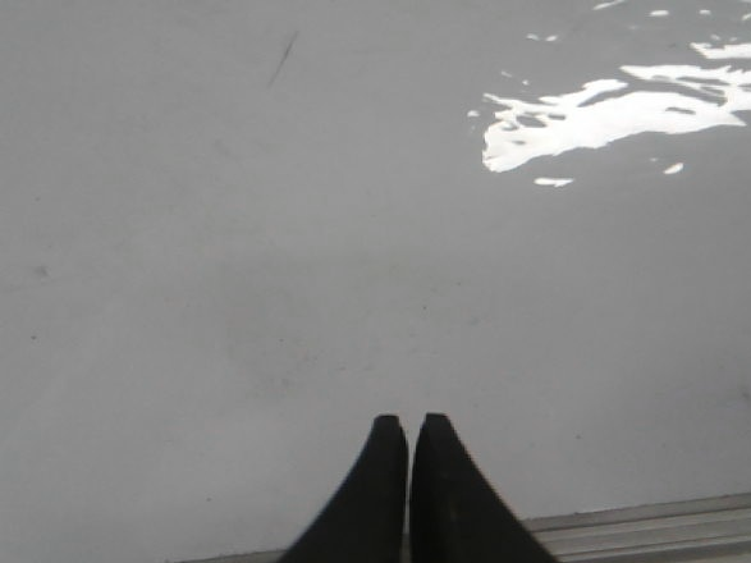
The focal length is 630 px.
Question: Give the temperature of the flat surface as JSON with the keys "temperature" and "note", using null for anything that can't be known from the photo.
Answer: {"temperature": null, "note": "The photo can't show how warm or cold the surface is."}

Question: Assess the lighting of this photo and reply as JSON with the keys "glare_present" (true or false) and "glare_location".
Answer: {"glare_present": true, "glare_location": "upper right"}

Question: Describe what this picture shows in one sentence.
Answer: A pale grey, glossy flat surface with small specks and a bright patch of reflected light fills the view, with two dark gripper fingers at the bottom and a ridged strip along the lower edge.

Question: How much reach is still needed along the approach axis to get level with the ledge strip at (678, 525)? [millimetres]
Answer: 14

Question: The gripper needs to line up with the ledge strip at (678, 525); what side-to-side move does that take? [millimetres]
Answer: 59 right

